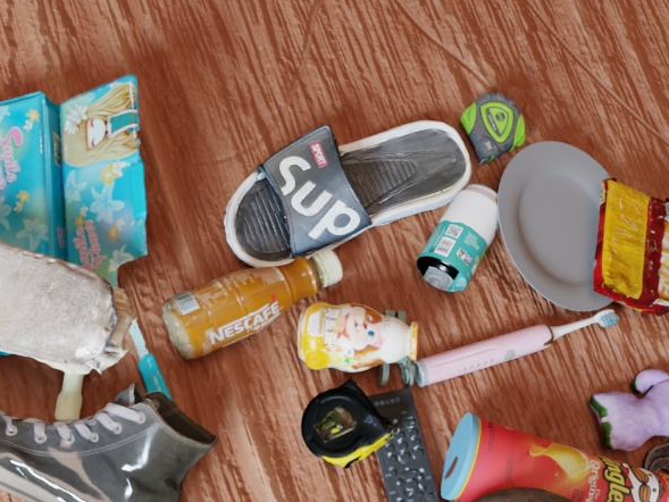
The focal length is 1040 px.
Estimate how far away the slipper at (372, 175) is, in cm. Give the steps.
Opposite edges: (225, 226), (461, 137)
Actual size across the view ≈ 24.3 cm
Size in pixels = √((461 - 225)² + (226 - 137)²) = 252 px
Distance = focal length · actual size / size in pixels = 1040 · 24.3 / 252 = 100.3 cm
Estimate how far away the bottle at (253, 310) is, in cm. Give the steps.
Opposite edges: (167, 333), (341, 264)
Actual size across the view ≈ 17.0 cm
Size in pixels = √((341 - 167)² + (333 - 264)²) = 187 px
Distance = focal length · actual size / size in pixels = 1040 · 17.0 / 187 = 94.5 cm
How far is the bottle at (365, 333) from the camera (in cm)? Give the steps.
Opposite edges: (297, 334), (417, 343)
Actual size across the view ≈ 11.0 cm
Size in pixels = √((417 - 297)² + (343 - 334)²) = 120 px
Distance = focal length · actual size / size in pixels = 1040 · 11.0 / 120 = 95.3 cm
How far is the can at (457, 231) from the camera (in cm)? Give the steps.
Opposite edges: (490, 188), (433, 287)
Actual size across the view ≈ 11.1 cm
Size in pixels = √((490 - 433)² + (287 - 188)²) = 114 px
Distance = focal length · actual size / size in pixels = 1040 · 11.1 / 114 = 101.3 cm
